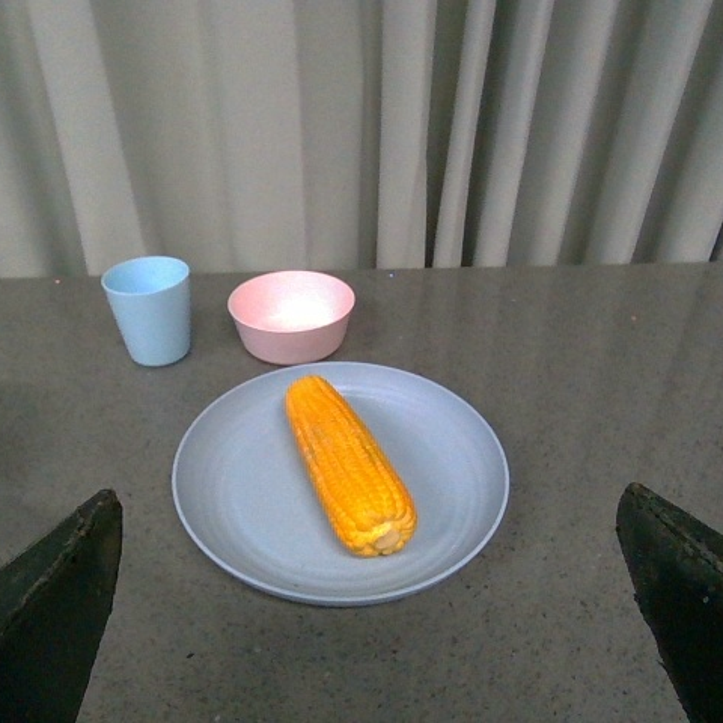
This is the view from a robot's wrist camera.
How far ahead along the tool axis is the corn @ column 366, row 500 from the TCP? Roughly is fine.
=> 19 centimeters.
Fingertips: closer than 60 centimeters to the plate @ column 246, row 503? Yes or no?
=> Yes.
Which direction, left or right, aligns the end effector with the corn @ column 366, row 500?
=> Right.
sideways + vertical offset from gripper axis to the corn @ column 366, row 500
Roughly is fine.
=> Right by 2 centimeters and down by 17 centimeters.
